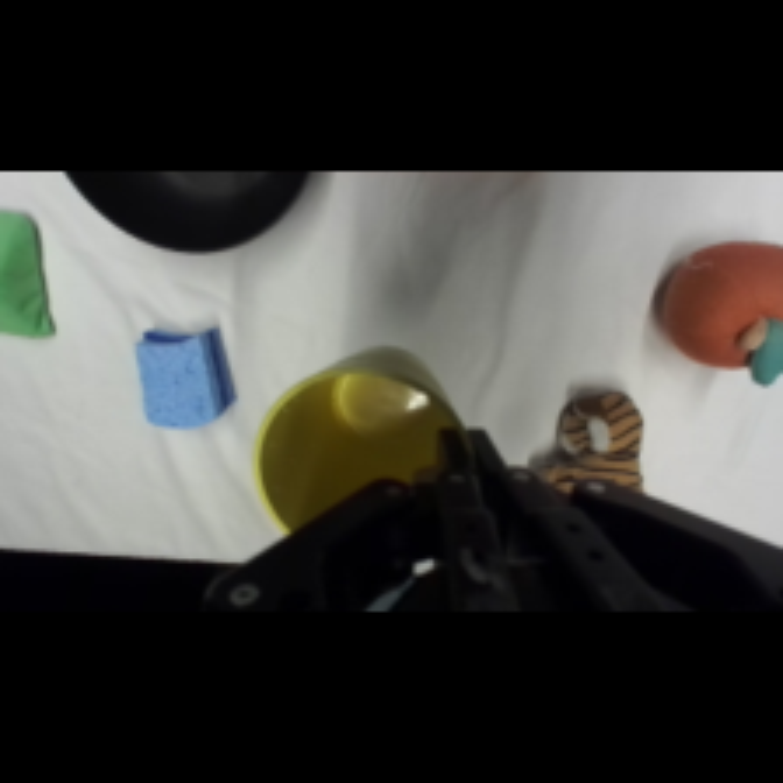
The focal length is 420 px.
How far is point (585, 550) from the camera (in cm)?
8.2
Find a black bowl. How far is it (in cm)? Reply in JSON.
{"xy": [173, 211], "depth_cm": 31.0}
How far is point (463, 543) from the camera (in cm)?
8.4
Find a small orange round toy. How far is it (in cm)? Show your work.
Pixel: (721, 305)
Edges: (721, 246), (721, 365)
Size in pixels = 365 − 246 = 119 px
Physical size ≈ 8.3 cm
Depth = focal length × physical size / size in pixels = 420 × 8.3 / 119 = 29.3 cm
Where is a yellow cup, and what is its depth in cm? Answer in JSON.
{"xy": [379, 414], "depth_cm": 21.4}
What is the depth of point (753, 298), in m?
0.281
